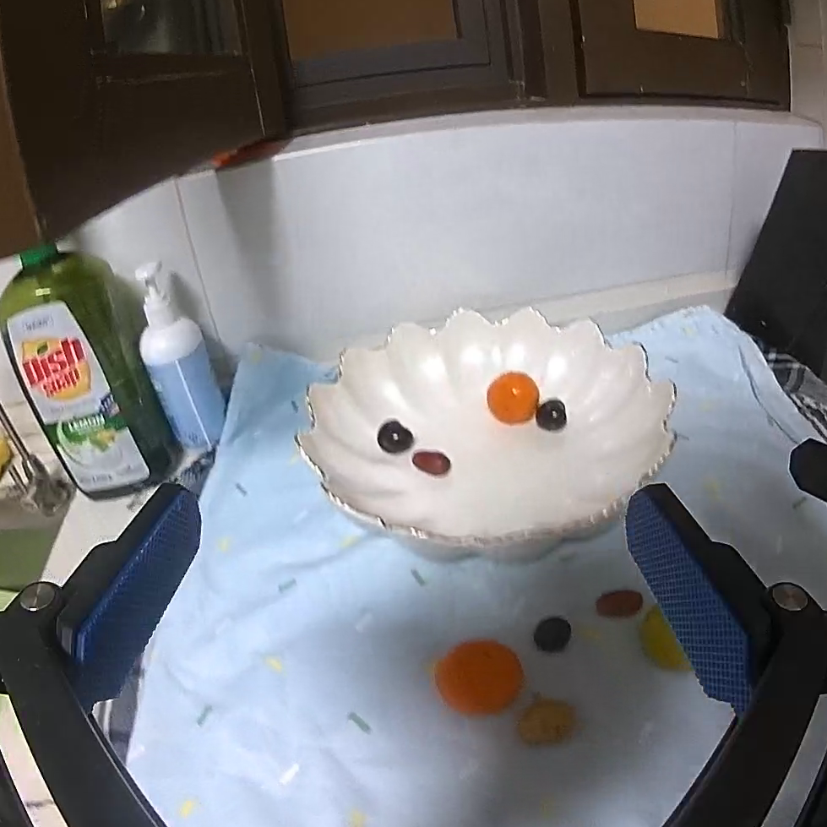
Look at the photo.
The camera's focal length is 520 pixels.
At what distance from the camera does the black knife block at pixel 815,255 appear? About 38.8 cm
Grasp planning: width of the small orange fruit at pixel 514,396? About 4.5 cm
How long would a straight line from the black knife block at pixel 815,255 to the dark berry at pixel 393,437 be? About 44.0 cm
